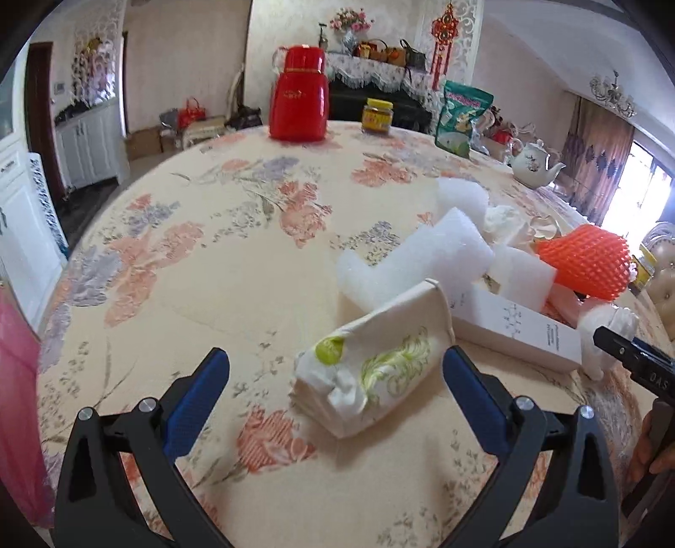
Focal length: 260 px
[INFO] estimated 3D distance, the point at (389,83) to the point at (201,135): 1867 millimetres.
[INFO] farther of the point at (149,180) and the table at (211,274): The point at (149,180).
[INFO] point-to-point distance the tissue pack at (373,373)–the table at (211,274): 150 millimetres.
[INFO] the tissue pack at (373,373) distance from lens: 114 millimetres.
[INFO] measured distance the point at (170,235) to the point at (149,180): 203 millimetres.
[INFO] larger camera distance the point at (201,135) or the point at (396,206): The point at (201,135).
